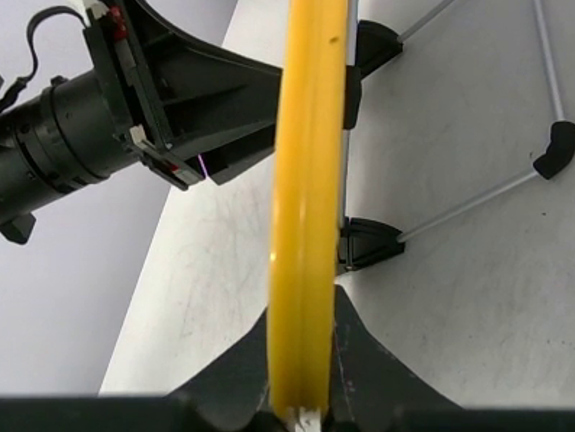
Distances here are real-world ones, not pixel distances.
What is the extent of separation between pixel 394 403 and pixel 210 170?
26.7 centimetres

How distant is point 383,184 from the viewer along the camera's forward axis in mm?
354

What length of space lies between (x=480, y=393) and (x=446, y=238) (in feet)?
0.270

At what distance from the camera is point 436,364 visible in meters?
0.265

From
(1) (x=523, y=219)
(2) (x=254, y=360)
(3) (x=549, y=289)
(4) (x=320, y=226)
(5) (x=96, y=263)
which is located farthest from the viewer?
(5) (x=96, y=263)

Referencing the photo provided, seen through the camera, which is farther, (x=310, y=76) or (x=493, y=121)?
(x=493, y=121)

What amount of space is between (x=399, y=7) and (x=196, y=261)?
33.9cm

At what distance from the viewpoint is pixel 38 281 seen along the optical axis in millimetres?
794

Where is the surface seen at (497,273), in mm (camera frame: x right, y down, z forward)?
(95, 26, 250)

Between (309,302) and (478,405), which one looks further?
(478,405)

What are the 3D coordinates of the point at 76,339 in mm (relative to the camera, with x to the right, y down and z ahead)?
(-304, 179, 821)

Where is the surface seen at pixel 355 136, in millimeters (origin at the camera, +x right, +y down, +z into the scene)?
(49, -56, 403)

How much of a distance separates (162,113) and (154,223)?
1.942 ft

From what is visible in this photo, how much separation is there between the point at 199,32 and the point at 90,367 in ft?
1.706

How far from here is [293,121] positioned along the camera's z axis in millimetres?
73

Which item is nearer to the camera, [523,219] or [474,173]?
[523,219]

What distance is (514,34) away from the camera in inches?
11.52

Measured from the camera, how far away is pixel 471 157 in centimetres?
29.1

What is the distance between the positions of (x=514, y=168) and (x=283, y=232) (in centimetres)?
22.2

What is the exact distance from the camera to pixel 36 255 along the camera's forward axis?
2.594ft

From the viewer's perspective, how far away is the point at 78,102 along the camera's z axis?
0.302 m

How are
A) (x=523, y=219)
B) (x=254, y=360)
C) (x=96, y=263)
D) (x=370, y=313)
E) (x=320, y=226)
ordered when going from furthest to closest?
1. (x=96, y=263)
2. (x=370, y=313)
3. (x=523, y=219)
4. (x=254, y=360)
5. (x=320, y=226)

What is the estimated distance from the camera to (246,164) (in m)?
0.337
